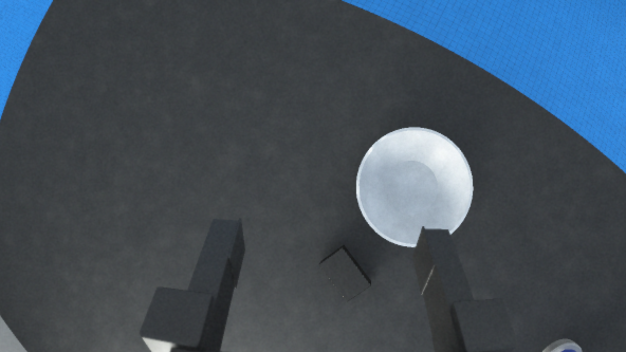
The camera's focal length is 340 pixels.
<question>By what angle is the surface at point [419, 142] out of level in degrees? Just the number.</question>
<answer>50</answer>
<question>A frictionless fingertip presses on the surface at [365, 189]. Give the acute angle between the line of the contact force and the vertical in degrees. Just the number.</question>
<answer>52</answer>
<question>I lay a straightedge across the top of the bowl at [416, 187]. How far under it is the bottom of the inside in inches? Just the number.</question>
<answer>1.6</answer>
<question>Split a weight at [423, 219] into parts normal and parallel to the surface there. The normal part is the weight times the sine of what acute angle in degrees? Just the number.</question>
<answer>43</answer>
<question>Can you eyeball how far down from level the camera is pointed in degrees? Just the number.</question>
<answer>80</answer>
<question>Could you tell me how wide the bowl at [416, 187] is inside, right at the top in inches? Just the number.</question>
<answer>5.4</answer>
